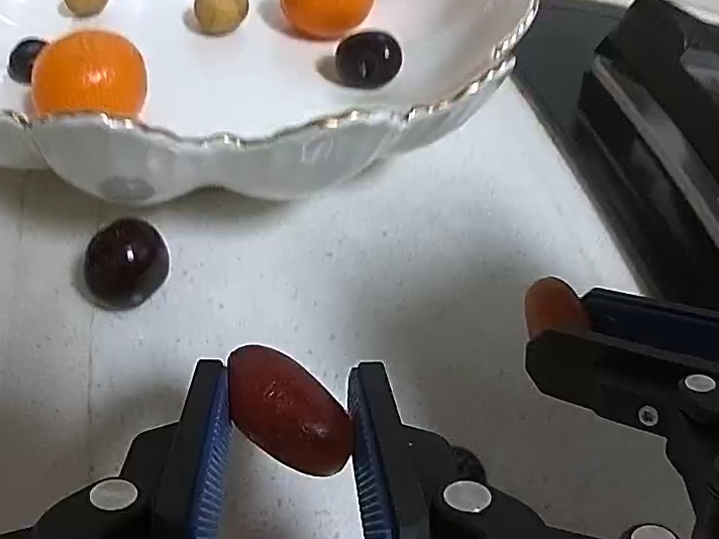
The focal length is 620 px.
<question>Can you see whether the white scalloped bowl at x=242, y=112 or the dark round fruit at x=124, y=261 is farther from the camera? Tell me briefly.</question>
<answer>The white scalloped bowl.</answer>
<question>Find the true width of the dark round fruit at x=124, y=261. Answer in a sentence.</question>
<answer>I'd estimate 3 centimetres.</answer>
<question>The white scalloped bowl at x=242, y=112 to the dark round fruit at x=124, y=261, how far? Answer in a sentence.</question>
<answer>It comes to 10 centimetres.</answer>
